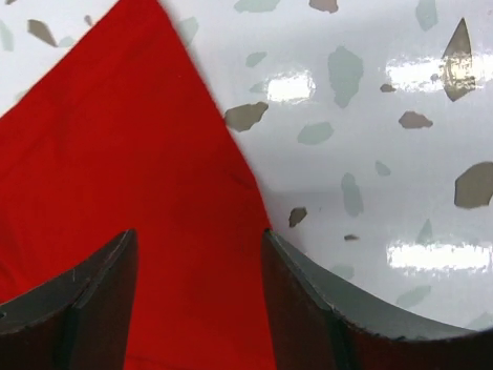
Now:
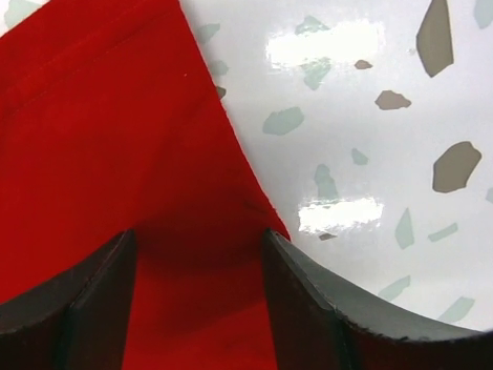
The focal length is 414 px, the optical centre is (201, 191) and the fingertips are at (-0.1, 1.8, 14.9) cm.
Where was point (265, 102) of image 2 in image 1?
[300, 117]
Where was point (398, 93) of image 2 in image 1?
[420, 114]
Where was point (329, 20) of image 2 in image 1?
[358, 50]
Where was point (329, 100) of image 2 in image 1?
[356, 117]
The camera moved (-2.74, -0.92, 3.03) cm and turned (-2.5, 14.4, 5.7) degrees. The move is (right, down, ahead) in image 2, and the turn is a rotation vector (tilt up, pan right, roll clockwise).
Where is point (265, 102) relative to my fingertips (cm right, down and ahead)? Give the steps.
In image 1: (300, 117)
Lens distortion: small
Without the rotation = (300, 117) rotated by (2.5, -14.4, -5.7) degrees = (186, 96)
Disparity in x = 186 − 265 = -79 px
Pixels from centre = 186 − 201 = -15 px
Depth = (focal length × move right − pixels from centre × move ahead) / disparity = (414 × (-2.74) − (-15) × 3.03) / (-79) = (-1134.36 − (-45.45)) / (-79) = -1088.91 / (-79) = 13.8 cm
Right of the camera = (x − centre x) × depth / focal length = (265 − 201) × 13.8 / 414 = 2.1 cm
Down from the camera = (y − centre y) × depth / focal length = (102 − 191) × 13.8 / 414 = -3.0 cm
From the fingertips = (right, down, depth) − fingertips = (2.1, -3.0, 13.8) − (-0.1, 1.8, 14.9) = (2.2, -4.8, -1.1) cm
Would closing now pinch that exact spot? no
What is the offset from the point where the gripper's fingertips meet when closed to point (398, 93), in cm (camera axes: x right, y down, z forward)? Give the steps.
In image 1: (420, 114)
Lens distortion: small
Without the rotation = (420, 114) rotated by (2.5, -14.4, -5.7) degrees = (293, 88)
Disparity in x = 293 − 398 = -105 px
Pixels from centre = 293 − 201 = 92 px
Depth = (focal length × move right − pixels from centre × move ahead) / disparity = (414 × (-2.74) − 92 × 3.03) / (-105) = (-1134.36 − 278.76) / (-105) = -1413.12 / (-105) = 13.5 cm
Right of the camera = (x − centre x) × depth / focal length = (398 − 201) × 13.5 / 414 = 6.4 cm
Down from the camera = (y − centre y) × depth / focal length = (93 − 191) × 13.5 / 414 = -3.2 cm
From the fingertips = (right, down, depth) − fingertips = (6.4, -3.2, 13.5) − (-0.1, 1.8, 14.9) = (6.5, -5.0, -1.4) cm
Would closing now pinch that exact spot? no
